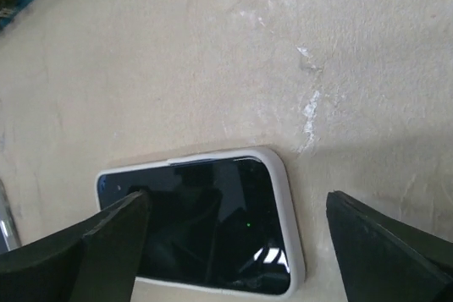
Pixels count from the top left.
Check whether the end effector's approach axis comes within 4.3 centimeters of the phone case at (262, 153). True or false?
True
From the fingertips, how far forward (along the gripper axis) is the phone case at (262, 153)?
2.5 centimeters
